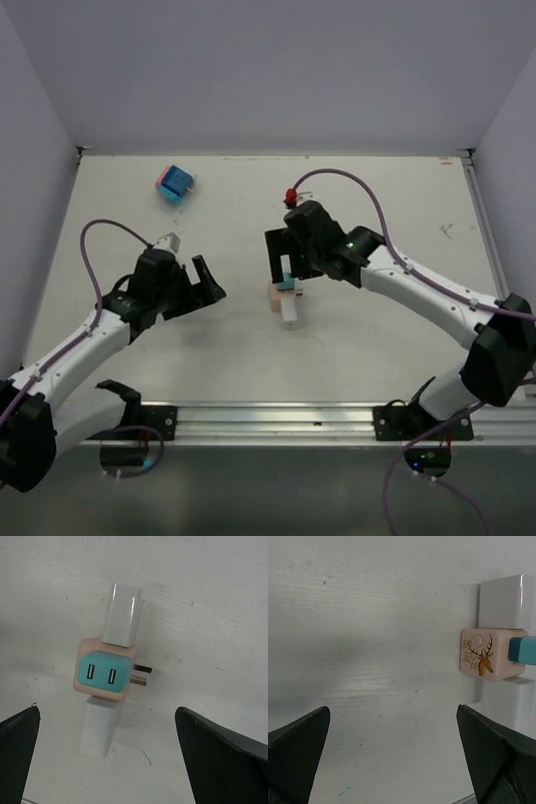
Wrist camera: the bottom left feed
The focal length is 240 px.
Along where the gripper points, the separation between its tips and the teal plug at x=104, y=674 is 4.8 centimeters.
